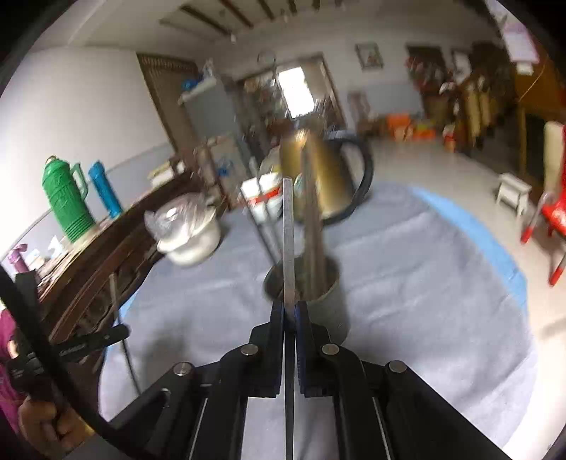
Question: Based on this photo, what's the distance between point (132, 107) and point (260, 334)?
[a] 122.5 centimeters
[b] 258.4 centimeters
Answer: b

Question: Can you estimate how far point (351, 179) is from point (438, 288)?
[a] 62.0 centimeters
[b] 31.5 centimeters
[c] 240.3 centimeters
[d] 122.0 centimeters
Answer: b

Question: Of point (186, 220) and point (132, 107), which has the smaller depth?
[a] point (132, 107)
[b] point (186, 220)
Answer: b

Question: At what distance from the camera does point (292, 103) appear?
[a] 388.7 centimeters
[b] 177.8 centimeters
Answer: a

Question: Which object has the greater depth, point (438, 288) or point (260, 334)?
[a] point (260, 334)
[b] point (438, 288)
Answer: b

